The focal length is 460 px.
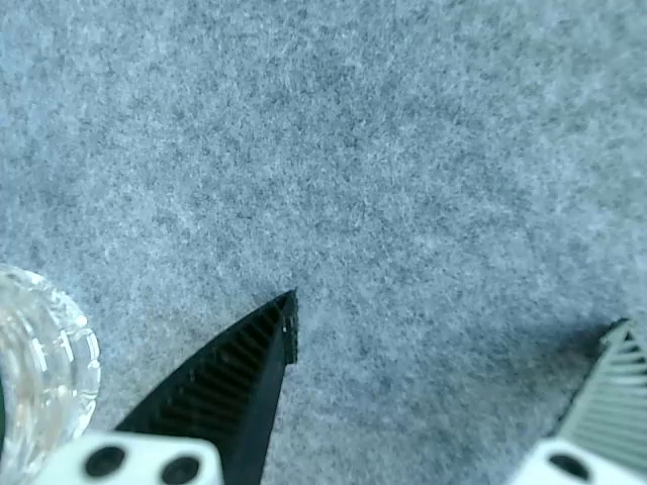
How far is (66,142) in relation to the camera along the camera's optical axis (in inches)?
6.10

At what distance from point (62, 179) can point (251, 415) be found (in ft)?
0.368

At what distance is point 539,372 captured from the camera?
121 millimetres

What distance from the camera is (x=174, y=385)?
0.092 m

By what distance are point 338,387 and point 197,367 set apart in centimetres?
4.8

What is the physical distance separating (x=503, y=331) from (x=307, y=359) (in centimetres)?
5.5

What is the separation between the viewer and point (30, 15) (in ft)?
0.526

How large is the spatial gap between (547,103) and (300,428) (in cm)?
11.4

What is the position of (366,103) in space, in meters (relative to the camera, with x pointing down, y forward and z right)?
(-0.042, 0.134, 0.013)

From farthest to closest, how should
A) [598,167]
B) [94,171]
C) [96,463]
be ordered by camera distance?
[94,171] > [598,167] > [96,463]

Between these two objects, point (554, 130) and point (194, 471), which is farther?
point (554, 130)

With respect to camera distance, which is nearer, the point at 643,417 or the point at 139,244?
the point at 643,417

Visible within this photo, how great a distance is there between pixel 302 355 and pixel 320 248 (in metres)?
0.032

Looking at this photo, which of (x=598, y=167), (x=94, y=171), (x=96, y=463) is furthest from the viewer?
(x=94, y=171)

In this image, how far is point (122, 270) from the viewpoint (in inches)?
5.82

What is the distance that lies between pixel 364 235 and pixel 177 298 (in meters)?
0.062

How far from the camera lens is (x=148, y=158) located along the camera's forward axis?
0.487 ft

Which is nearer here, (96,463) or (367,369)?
(96,463)

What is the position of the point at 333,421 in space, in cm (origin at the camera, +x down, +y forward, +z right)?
(5.1, 13.2, 0.3)

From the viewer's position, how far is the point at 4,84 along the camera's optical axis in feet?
0.528

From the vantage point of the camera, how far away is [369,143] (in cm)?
13.3

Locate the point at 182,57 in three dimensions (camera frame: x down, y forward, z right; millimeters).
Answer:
(-61, 147, -45)

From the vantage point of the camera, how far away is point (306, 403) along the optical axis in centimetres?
13.3
